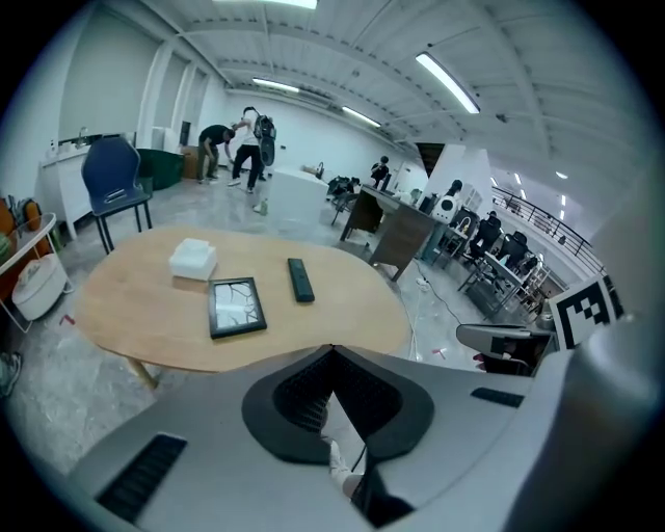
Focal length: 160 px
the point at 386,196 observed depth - 1.257 m
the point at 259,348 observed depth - 0.268 m
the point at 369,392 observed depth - 0.069 m
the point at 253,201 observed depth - 2.248 m
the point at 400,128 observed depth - 3.398 m
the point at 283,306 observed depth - 0.371 m
